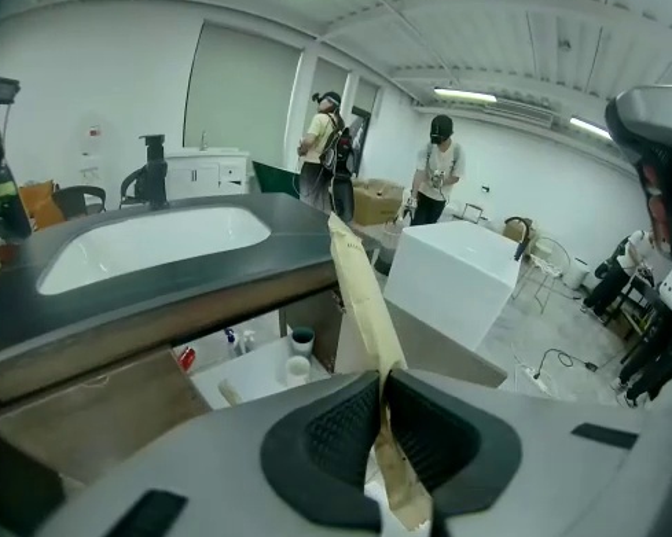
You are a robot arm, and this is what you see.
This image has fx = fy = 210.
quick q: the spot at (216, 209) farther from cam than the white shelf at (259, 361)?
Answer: No.
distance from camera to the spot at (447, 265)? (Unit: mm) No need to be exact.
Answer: 1060
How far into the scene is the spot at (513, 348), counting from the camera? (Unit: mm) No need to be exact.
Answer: 1212
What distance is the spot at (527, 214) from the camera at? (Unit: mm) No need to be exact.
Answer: 3157
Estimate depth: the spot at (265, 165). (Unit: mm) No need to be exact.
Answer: 2579
